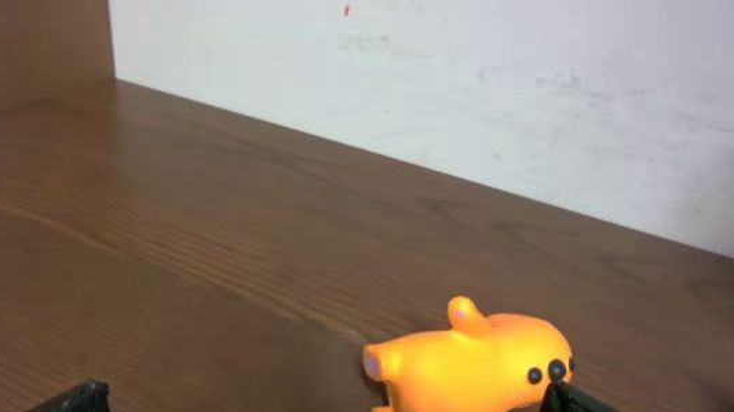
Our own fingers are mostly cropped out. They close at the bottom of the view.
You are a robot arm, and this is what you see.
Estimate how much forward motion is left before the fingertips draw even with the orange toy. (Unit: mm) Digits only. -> 120
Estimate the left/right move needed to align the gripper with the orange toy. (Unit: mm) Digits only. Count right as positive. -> 82
